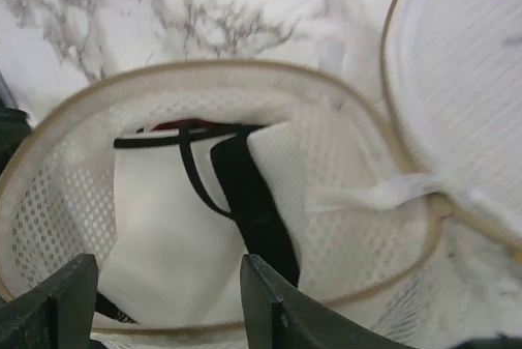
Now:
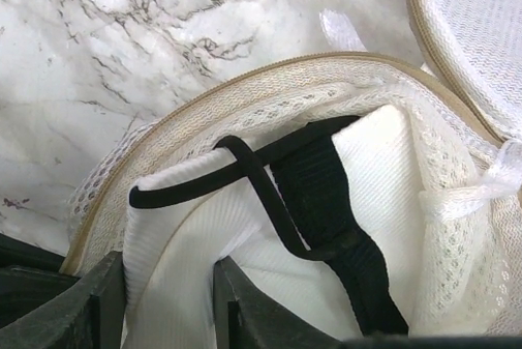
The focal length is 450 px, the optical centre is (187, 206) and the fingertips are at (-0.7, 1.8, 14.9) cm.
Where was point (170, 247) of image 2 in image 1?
[125, 173]
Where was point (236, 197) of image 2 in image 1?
[170, 154]
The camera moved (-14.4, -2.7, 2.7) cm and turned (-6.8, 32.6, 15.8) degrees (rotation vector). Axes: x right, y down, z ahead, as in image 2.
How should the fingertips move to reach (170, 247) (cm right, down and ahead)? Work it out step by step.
Match in image 1: (125, 173)
Lens distortion: small
Without the rotation = (125, 173) rotated by (6.8, -32.6, -15.8) degrees = (-216, 167)
Disparity in x = -216 - 170 = -386 px
Pixels from centre = -216 - 187 = -403 px
Depth = (focal length * move right - pixels from centre * move ahead) / disparity = (450 * (-14.4) - (-403) * 2.7) / (-386) = (-6480 - (-1088.1)) / (-386) = -5391.9 / (-386) = 14.0 cm
Right of the camera = (x - centre x) * depth / focal length = (170 - 187) * 14.0 / 450 = -0.5 cm
Down from the camera = (y - centre y) * depth / focal length = (247 - 206) * 14.0 / 450 = 1.3 cm
Offset = (right, down, depth) - fingertips = (-0.5, 1.3, 14.0) - (-0.7, 1.8, 14.9) = (0.2, -0.5, -0.9) cm
Between the fingers? maybe
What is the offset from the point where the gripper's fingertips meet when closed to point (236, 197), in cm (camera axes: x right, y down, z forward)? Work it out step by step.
Match in image 1: (170, 154)
Lens distortion: small
Without the rotation = (170, 154) rotated by (6.8, -32.6, -15.8) degrees = (-154, 130)
Disparity in x = -154 - 236 = -390 px
Pixels from centre = -154 - 187 = -341 px
Depth = (focal length * move right - pixels from centre * move ahead) / disparity = (450 * (-14.4) - (-341) * 2.7) / (-390) = (-6480 - (-920.7)) / (-390) = -5559.3 / (-390) = 14.3 cm
Right of the camera = (x - centre x) * depth / focal length = (236 - 187) * 14.3 / 450 = 1.6 cm
Down from the camera = (y - centre y) * depth / focal length = (197 - 206) * 14.3 / 450 = -0.3 cm
Offset = (right, down, depth) - fingertips = (1.6, -0.3, 14.3) - (-0.7, 1.8, 14.9) = (2.3, -2.1, -0.6) cm
Between the fingers? no
